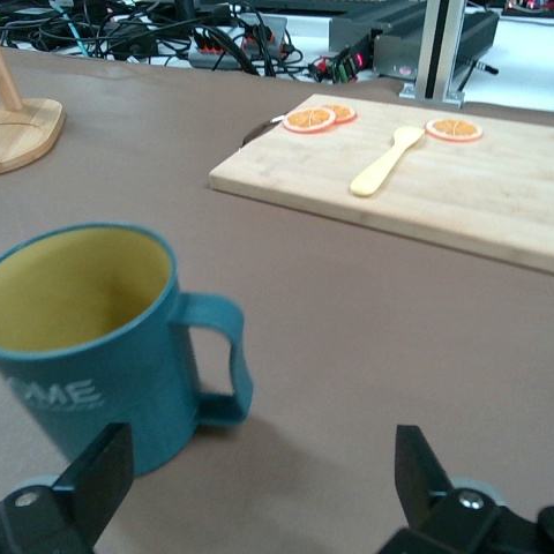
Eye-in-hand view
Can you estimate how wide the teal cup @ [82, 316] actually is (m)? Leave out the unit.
0.076
